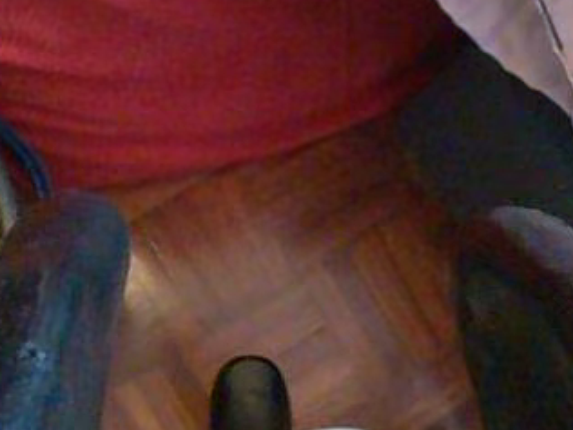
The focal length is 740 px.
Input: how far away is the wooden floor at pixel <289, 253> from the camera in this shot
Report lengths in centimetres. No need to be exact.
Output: 68 centimetres
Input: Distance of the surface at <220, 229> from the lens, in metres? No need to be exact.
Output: 0.67 metres
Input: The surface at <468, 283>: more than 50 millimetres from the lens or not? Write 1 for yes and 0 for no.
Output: 1
